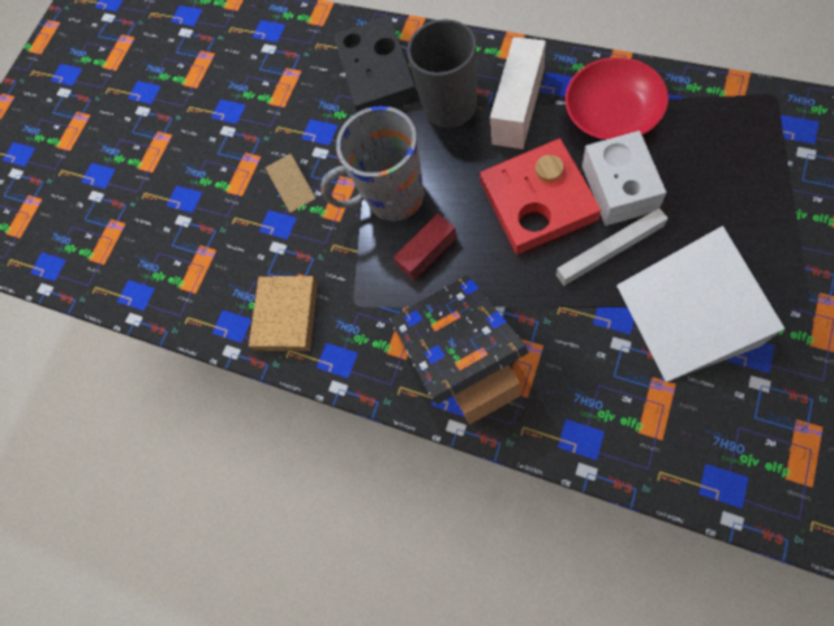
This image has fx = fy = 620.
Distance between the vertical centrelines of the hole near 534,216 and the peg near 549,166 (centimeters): 6.8cm
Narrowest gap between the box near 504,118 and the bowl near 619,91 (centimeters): 4.0cm
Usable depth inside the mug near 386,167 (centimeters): 12.0cm
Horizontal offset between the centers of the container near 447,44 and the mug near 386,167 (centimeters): 16.0cm
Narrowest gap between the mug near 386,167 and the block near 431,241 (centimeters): 3.6cm
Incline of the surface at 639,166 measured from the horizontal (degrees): 0 deg
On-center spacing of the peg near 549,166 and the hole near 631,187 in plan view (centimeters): 10.4cm
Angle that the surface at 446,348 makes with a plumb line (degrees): 56 deg
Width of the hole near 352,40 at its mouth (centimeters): 2.7cm
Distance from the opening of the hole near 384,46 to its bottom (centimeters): 2.7cm
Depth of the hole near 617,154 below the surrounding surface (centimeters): 0.7cm
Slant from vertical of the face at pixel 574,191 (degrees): 90 deg
